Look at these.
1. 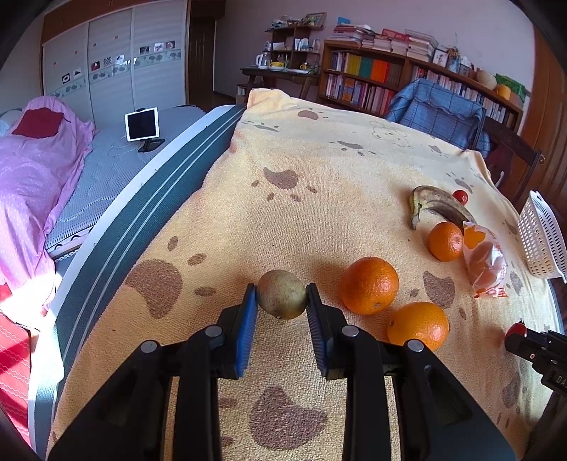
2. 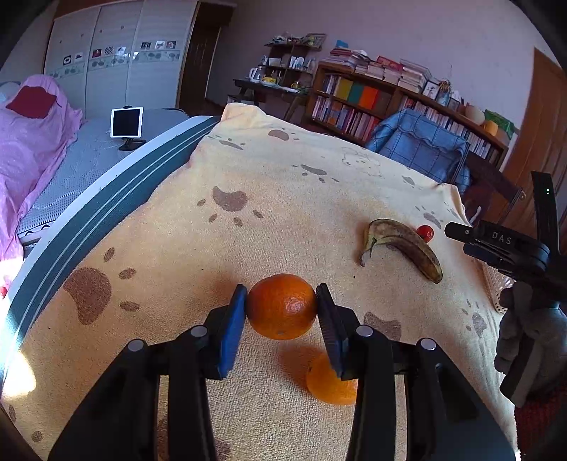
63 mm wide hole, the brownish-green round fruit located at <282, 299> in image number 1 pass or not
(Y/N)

Y

